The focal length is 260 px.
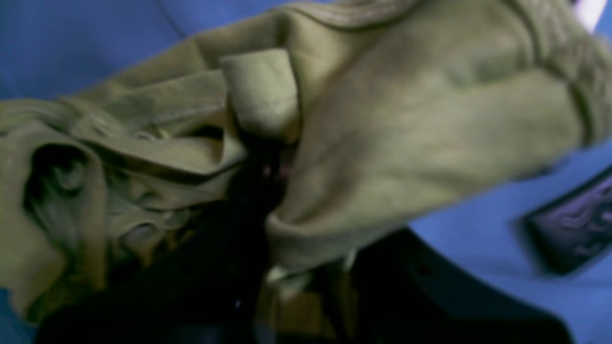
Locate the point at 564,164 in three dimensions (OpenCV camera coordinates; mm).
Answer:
(154, -5, 154)

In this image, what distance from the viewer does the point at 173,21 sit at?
0.575ft

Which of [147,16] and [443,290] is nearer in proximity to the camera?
[443,290]

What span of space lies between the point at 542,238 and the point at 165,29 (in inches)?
10.73

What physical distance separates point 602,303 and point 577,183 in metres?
0.077

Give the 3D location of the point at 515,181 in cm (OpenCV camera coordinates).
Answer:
(12.7, 0.5, 15.8)

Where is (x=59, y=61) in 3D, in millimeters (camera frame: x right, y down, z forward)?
(-178, -80, 186)

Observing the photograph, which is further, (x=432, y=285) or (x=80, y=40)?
(x=80, y=40)

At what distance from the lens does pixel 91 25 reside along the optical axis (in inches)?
7.16

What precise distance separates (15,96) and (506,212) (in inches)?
13.74

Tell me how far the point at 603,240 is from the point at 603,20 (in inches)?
4.82

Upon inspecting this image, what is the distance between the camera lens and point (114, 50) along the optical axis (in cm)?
18.0

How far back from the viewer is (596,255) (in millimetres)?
149

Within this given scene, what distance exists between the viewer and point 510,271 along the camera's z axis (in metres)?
0.161

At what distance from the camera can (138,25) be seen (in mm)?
178

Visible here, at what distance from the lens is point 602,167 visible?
15.2 cm

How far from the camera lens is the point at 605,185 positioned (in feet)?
0.477

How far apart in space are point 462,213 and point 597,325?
4.28 inches

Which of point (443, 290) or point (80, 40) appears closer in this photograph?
point (443, 290)

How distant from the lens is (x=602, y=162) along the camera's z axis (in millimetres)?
152

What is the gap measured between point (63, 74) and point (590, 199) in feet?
1.142
